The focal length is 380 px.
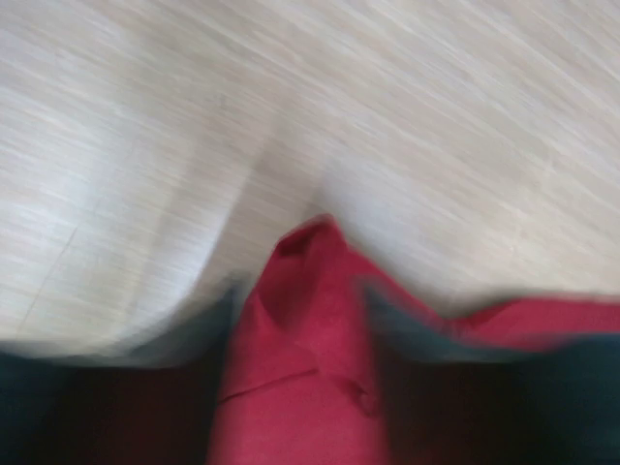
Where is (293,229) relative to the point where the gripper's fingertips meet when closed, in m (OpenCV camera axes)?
(-0.010, -0.022, 0.140)

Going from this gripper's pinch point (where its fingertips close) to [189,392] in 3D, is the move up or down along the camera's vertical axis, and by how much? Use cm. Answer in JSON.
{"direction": "down", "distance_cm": 2.0}

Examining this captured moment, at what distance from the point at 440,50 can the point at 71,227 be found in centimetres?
28.6

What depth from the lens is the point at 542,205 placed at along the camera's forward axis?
0.32 m

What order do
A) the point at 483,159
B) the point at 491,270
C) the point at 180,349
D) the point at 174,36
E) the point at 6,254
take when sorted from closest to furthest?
the point at 180,349 → the point at 174,36 → the point at 6,254 → the point at 483,159 → the point at 491,270

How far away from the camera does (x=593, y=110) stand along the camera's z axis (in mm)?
306

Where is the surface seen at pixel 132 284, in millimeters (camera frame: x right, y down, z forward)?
(-132, 37, 279)

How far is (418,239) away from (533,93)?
0.469ft

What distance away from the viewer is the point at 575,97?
29.9 centimetres

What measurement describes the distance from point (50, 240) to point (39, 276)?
2.9 cm

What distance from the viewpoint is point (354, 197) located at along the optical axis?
29.0 cm

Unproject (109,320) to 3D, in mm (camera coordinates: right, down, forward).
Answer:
(-151, 64, 284)

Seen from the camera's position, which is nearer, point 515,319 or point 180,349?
point 180,349

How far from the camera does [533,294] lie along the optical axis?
13.85 inches

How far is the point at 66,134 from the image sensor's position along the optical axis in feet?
0.79

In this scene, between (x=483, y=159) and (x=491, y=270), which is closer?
(x=483, y=159)

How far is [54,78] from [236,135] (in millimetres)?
114

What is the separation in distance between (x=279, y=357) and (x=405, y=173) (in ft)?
0.58

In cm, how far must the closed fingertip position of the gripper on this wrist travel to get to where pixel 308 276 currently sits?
14.2

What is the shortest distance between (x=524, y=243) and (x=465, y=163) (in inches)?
3.87

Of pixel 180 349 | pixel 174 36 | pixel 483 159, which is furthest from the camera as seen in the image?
pixel 483 159

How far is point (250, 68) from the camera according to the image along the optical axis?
0.25 m

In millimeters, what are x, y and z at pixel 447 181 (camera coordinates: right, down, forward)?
(108, -42, 300)

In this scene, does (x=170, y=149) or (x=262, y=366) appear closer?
(x=170, y=149)

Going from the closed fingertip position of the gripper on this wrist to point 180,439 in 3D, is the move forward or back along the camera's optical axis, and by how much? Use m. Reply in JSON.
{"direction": "back", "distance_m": 0.063}

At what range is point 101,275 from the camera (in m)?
0.27

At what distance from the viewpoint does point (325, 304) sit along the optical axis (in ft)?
0.99
